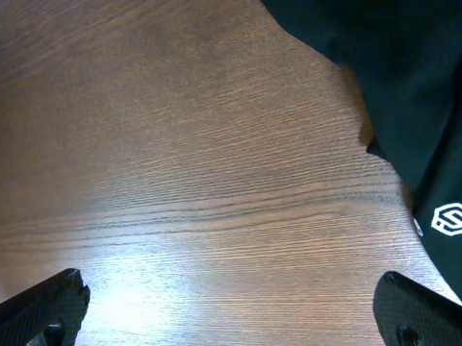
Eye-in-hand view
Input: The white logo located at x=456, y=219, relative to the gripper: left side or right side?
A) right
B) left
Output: A)
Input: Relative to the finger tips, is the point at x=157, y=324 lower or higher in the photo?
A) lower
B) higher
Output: A)
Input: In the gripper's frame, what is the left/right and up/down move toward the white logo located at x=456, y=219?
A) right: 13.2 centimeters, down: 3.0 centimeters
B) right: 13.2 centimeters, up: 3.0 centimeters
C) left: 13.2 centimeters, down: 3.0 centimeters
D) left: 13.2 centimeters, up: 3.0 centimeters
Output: A)
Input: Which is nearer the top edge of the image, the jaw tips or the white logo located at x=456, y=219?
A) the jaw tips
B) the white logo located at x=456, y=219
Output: B)
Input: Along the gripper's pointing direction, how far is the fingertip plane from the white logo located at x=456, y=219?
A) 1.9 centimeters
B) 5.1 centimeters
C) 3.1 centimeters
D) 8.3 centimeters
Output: D)
